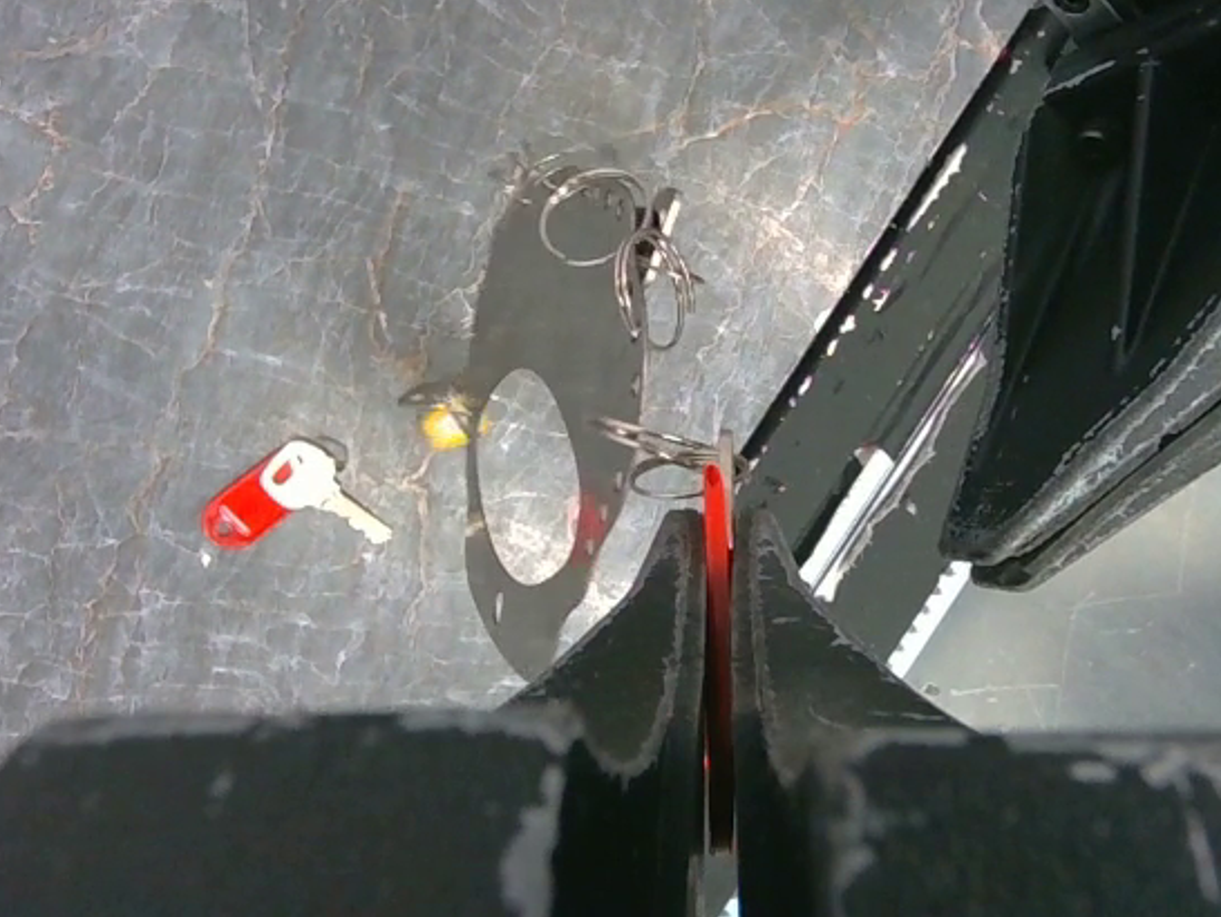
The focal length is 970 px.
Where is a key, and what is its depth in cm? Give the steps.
Pixel: (303, 470)
Edges: (275, 456), (383, 542)
Size in the image = sqrt((383 - 275)**2 + (542 - 456)**2) = 138 px
True size ~ 5.3 cm
Distance from the camera = focal length * true size / size in the image = 970 * 5.3 / 138 = 37.3 cm
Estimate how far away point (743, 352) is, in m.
0.41
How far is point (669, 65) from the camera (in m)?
0.38
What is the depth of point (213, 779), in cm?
3.2
